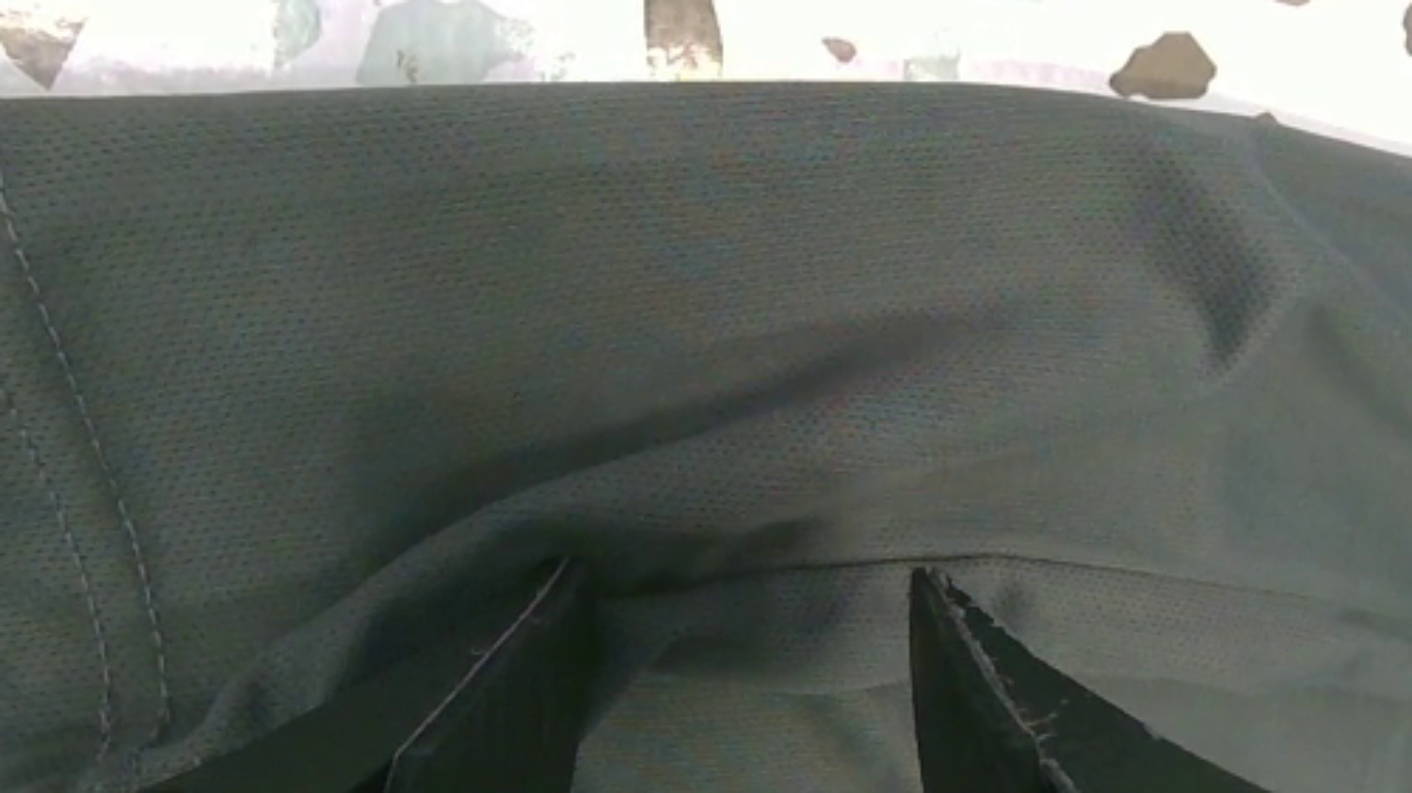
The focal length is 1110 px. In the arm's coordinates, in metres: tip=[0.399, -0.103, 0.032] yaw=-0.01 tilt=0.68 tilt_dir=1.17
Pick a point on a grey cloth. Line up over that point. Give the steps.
Grey cloth: at (1294, 427)
Where the gripper would land: (727, 559)
Error right in the picture ≈ 0.098 m
Error up in the picture ≈ 0.013 m
Picture right, in the arm's axes = (cos(yaw), sin(yaw)) = (cos(-0.01), sin(-0.01)) = (1.000, -0.010)
Picture up, in the arm's axes = (-sin(yaw), cos(yaw)) = (0.010, 1.000)
Move = error right * picture right + error up * picture up = 0.098 * (1.000, -0.010) + 0.013 * (0.010, 1.000) = (0.098, 0.012) m
Target = tip + move = (0.399, -0.103) + (0.098, 0.012) = (0.497, -0.091) m
Length of the move = sqrt(0.098^2 + 0.012^2) = 0.099 m
Lined up to begin with (within 0.02 m)? 0.099 >= 0.02, so no
